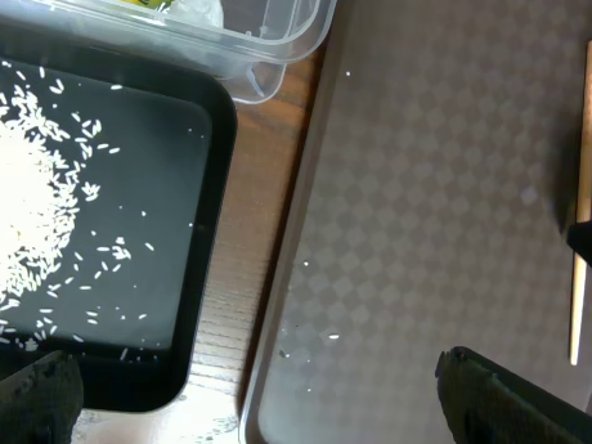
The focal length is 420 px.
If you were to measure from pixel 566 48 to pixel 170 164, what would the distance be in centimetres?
28.5

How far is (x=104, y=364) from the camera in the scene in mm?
250

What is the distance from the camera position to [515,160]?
31.1 cm

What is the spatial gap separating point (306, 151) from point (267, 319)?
4.45 inches

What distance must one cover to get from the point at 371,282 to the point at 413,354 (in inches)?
2.60

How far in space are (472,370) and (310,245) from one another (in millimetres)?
195

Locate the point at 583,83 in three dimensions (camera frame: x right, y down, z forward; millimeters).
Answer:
(204, -99, 317)

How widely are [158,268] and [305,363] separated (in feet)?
0.392

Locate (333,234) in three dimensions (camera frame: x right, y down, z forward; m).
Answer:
(0.024, 0.008, 0.281)

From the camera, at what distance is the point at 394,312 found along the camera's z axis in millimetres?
302

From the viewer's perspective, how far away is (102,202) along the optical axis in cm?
23.9

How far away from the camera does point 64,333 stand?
0.242m

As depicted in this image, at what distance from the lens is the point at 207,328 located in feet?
0.880

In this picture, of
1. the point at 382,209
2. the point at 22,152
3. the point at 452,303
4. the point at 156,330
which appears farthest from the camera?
the point at 452,303

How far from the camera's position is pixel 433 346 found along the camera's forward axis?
0.314 meters

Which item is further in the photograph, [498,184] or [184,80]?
[498,184]

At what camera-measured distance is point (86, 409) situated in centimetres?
23.2

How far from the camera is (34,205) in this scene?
228mm

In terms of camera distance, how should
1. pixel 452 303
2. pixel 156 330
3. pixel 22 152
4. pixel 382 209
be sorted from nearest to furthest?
pixel 22 152
pixel 156 330
pixel 382 209
pixel 452 303

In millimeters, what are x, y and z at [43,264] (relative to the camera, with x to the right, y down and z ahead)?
(-150, 25, 233)

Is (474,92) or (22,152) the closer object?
(22,152)

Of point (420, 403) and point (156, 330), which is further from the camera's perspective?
point (420, 403)

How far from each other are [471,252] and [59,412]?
287 mm
